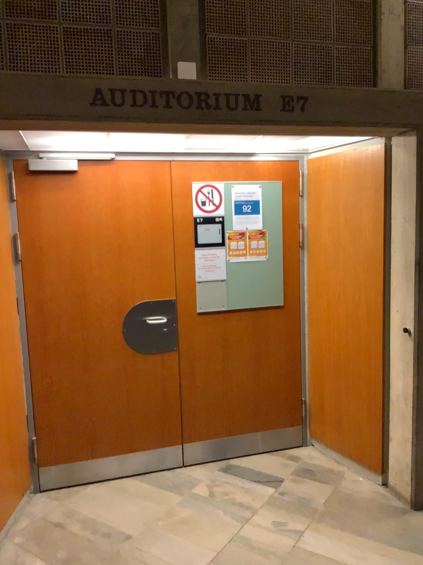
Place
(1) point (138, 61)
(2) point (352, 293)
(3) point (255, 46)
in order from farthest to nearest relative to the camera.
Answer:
(2) point (352, 293)
(3) point (255, 46)
(1) point (138, 61)

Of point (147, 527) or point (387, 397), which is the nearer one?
point (147, 527)

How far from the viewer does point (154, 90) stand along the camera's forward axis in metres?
2.05

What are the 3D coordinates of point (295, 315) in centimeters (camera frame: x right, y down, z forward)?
(61, 28, 338)

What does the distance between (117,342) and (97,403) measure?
42cm

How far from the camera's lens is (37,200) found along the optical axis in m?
2.81

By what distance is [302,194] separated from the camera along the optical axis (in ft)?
10.8

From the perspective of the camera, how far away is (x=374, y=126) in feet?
7.77

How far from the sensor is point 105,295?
9.80 feet

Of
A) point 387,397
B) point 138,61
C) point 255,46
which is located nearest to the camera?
point 138,61

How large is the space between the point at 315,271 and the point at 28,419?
210 cm

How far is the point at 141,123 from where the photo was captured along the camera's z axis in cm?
210

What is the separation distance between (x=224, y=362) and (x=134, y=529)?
1.17 m

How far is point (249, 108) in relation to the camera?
218cm

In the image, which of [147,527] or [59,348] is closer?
[147,527]

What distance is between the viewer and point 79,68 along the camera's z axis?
7.34 ft

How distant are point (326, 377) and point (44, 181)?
7.36 ft

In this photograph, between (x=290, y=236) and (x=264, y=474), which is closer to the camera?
(x=264, y=474)

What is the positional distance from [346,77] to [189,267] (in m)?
1.46

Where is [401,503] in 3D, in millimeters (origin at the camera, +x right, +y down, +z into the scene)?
(1088, 1295, 2695)

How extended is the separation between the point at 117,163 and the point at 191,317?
1.10 meters

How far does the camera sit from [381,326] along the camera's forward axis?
282 cm

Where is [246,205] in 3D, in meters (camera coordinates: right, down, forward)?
(0.24, -0.48, 3.17)
